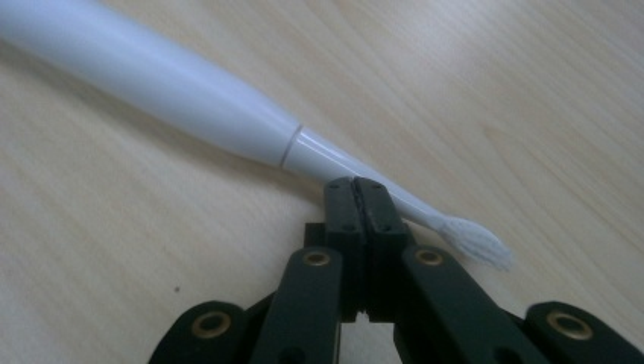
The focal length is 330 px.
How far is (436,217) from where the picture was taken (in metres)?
0.104

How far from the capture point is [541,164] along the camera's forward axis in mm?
155

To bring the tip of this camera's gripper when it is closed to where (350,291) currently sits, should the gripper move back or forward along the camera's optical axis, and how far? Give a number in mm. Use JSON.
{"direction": "back", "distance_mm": 37}

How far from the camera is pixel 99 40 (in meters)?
0.102

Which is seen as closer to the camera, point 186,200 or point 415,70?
point 186,200

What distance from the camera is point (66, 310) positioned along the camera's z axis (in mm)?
94

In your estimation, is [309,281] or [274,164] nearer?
[309,281]

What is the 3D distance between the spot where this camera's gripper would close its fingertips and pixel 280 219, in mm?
25

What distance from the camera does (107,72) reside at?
0.104m

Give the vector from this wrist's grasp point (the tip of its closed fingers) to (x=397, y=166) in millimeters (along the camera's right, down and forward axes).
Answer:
(22, -13, 23)

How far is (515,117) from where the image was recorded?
16.1cm

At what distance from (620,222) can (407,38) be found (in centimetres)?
13.3

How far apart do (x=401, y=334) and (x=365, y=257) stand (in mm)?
18

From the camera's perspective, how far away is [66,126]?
110 mm

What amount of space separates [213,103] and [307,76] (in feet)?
0.154

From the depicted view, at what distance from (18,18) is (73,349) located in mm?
99

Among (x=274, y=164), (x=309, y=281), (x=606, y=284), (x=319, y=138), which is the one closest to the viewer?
(x=309, y=281)

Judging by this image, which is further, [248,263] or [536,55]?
[536,55]

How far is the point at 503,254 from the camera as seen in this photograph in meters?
0.119

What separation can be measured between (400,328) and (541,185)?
4.66 inches

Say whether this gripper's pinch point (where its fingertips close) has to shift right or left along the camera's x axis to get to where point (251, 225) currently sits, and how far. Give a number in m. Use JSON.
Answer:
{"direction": "left", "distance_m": 0.033}

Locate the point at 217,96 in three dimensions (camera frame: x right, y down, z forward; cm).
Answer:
(-3.4, -2.8, 10.8)

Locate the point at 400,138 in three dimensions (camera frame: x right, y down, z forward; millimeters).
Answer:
(33, -18, 140)

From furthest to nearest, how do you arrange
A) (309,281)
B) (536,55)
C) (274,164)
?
(536,55) > (274,164) > (309,281)

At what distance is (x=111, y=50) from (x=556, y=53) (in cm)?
21.6

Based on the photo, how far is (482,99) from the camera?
159mm

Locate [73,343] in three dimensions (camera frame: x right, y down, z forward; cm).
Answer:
(-6.9, 4.5, 9.2)
